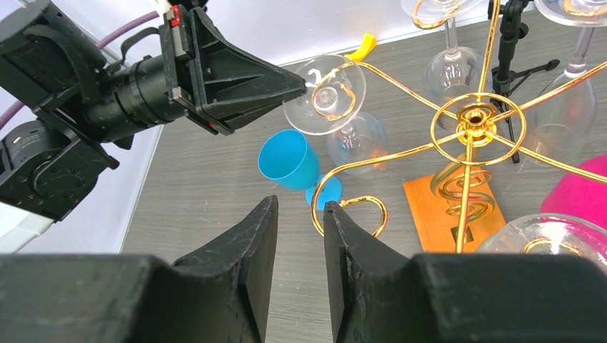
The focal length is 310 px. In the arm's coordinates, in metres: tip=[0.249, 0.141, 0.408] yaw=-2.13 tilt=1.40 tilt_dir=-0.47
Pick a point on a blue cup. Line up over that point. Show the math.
Blue cup: pixel (287, 161)
Spot straight below the gripper: (418, 295)
Gap right in the image ≈ -0.159 m
Gap up in the image ≈ 0.206 m
Image right, in the arm's axes = (cos(yaw), sin(yaw)) = (cos(-2.13), sin(-2.13)) = (-0.531, -0.848)
Image up, in the arm's axes = (-sin(yaw), cos(yaw)) = (0.848, -0.531)
Move = gap right × image right + gap up × image up = -0.159 × (-0.531, -0.848) + 0.206 × (0.848, -0.531) = (0.259, 0.025) m
Target = tip + move = (0.249, 0.141) + (0.259, 0.025) = (0.508, 0.166) m
Length of the move = √(0.259² + 0.025²) = 0.260 m
Already lined up (within 0.02 m)? 0.260 ≥ 0.02, so no
